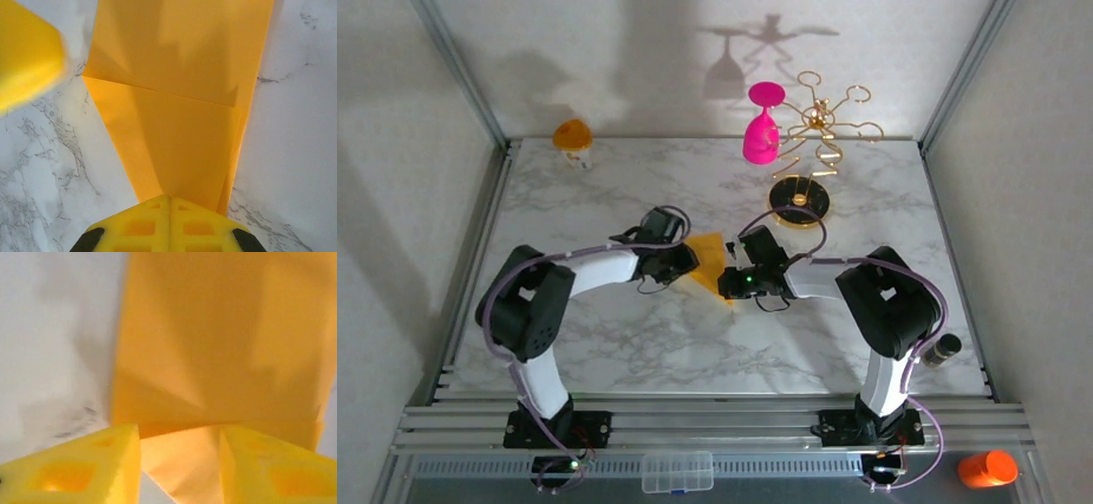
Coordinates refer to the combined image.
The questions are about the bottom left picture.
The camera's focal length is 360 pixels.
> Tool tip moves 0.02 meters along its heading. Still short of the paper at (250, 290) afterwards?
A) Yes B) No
A
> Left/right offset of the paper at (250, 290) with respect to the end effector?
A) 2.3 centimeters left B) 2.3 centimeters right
B
